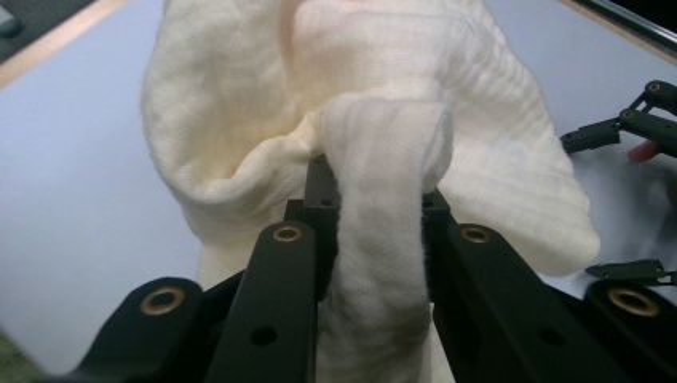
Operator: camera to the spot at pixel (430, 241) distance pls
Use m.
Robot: Depth: 0.082 m.
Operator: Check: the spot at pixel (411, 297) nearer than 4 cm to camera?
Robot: No.
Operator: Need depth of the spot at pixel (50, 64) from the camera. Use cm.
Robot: Depth: 27.8 cm.
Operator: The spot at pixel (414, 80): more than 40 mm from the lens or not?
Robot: Yes.
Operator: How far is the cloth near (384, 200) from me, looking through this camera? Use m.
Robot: 0.078 m.
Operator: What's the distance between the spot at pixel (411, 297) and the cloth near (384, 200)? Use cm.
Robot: 2.2 cm or so.
